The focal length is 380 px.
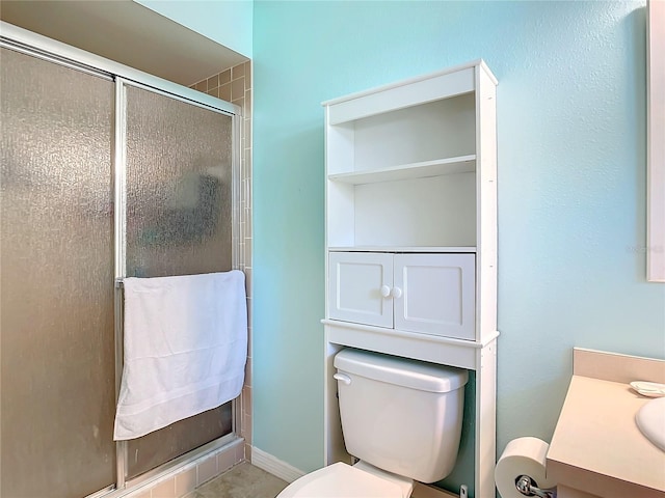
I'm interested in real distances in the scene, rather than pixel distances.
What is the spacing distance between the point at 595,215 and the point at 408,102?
0.66 metres

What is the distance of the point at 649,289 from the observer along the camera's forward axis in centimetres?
102

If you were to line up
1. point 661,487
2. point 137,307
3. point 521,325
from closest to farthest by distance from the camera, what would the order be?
point 661,487 → point 521,325 → point 137,307

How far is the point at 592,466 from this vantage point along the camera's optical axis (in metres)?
0.65

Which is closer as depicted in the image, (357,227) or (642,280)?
(642,280)

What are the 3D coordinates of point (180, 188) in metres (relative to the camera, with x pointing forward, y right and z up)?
(1.70, -0.69, 0.28)

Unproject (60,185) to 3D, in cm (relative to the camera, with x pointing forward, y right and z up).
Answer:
(134, -97, 23)

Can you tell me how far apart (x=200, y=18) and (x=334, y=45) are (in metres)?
0.62

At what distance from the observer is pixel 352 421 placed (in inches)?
52.9

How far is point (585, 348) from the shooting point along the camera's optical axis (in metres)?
1.11

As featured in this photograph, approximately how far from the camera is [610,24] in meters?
1.07

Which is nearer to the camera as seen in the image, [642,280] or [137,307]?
[642,280]

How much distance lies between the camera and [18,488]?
4.12ft

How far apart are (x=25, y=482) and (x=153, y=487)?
18.1 inches

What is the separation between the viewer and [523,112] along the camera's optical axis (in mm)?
1203

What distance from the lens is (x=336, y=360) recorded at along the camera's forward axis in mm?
1373

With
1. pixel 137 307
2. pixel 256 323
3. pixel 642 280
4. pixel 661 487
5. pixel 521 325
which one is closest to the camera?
pixel 661 487

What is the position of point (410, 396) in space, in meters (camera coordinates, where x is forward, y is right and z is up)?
(1.21, 0.25, -0.48)

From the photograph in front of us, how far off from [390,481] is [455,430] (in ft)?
0.91

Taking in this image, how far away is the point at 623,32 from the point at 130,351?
1922 millimetres

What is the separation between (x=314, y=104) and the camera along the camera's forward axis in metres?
1.70

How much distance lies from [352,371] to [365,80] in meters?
1.15
